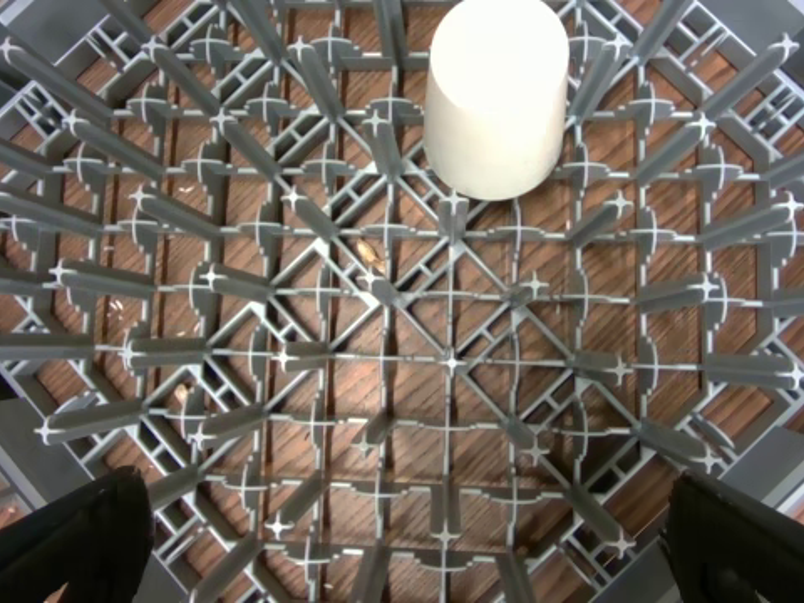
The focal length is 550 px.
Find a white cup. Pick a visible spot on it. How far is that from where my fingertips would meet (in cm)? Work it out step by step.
Where the fingertips would meet: at (406, 498), depth ≈ 9.5 cm
White cup: at (499, 92), depth ≈ 22.0 cm
Ahead = object depth − fingertip depth = 22.0 − 9.5 = 12.5 cm
Right of the fingertips ≈ 3.8 cm
Down from the fingertips ≈ -11.9 cm
Distance = √(ahead² + right² + down²) = √(12.5² + 3.8² + (-11.9)²) = 17.7 cm
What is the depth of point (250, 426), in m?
0.307
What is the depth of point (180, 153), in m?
0.348
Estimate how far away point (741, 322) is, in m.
0.299
